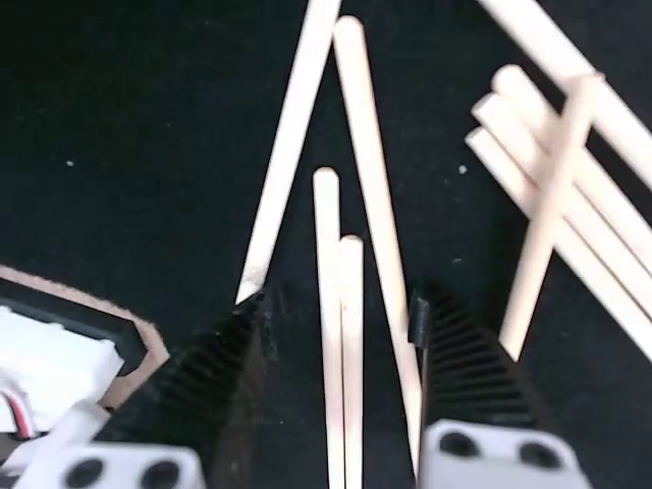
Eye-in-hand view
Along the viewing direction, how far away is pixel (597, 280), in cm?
11.3

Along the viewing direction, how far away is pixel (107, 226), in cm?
12.2

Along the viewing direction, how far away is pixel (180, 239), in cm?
12.2

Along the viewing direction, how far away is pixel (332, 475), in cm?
16.6

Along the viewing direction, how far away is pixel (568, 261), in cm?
11.2

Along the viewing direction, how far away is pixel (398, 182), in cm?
10.8

